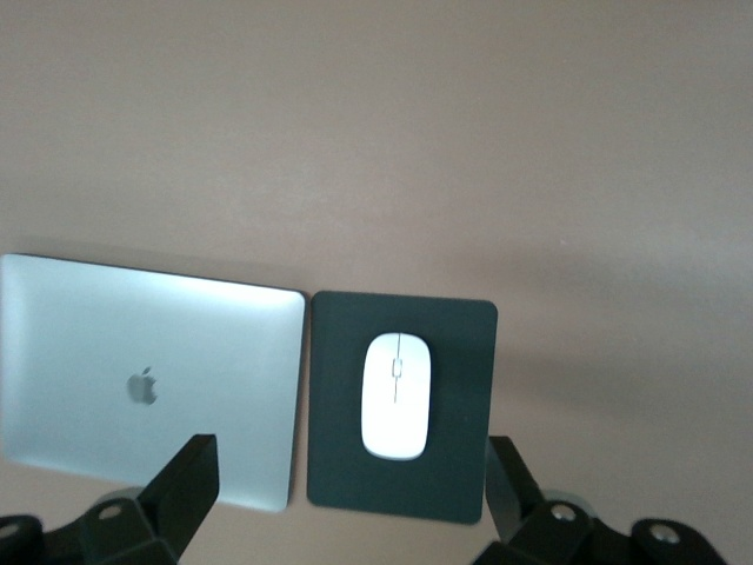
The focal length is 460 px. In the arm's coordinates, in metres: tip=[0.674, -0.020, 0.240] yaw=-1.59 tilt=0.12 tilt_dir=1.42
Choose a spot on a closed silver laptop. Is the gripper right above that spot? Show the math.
Closed silver laptop: at (72, 354)
Where the gripper would land: (399, 340)
Gap right in the picture: about -0.314 m
Gap up in the picture: about -0.014 m
Picture right, in the arm's axes = (cos(yaw), sin(yaw)) = (cos(-1.59), sin(-1.59)) = (-0.019, -1.000)
Picture up, in the arm's axes = (-sin(yaw), cos(yaw)) = (1.000, -0.019)
Move = gap right * picture right + gap up * picture up = -0.314 * (-0.019, -1.000) + (-0.014) * (1.000, -0.019) = (-0.008, 0.314) m
New position = tip + move = (0.674, -0.020) + (-0.008, 0.314) = (0.666, 0.294) m
Distance to move = sqrt((-0.008)^2 + 0.314^2) = 0.314 m
Lined up (within 0.02 m)? 0.314 >= 0.02, so no
